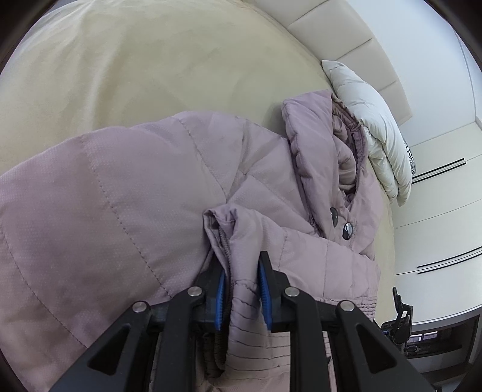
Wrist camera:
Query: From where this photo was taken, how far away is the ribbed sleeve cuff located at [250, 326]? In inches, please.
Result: It's 3.4 inches away.
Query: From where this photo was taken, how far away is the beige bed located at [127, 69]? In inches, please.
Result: It's 4.2 inches away.
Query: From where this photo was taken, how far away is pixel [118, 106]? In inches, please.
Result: It's 3.9 inches away.
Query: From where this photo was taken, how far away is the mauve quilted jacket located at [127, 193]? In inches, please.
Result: It's 3.1 inches away.
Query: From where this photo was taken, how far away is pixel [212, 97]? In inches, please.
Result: It's 6.7 inches away.
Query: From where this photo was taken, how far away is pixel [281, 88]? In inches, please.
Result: It's 11.9 inches away.
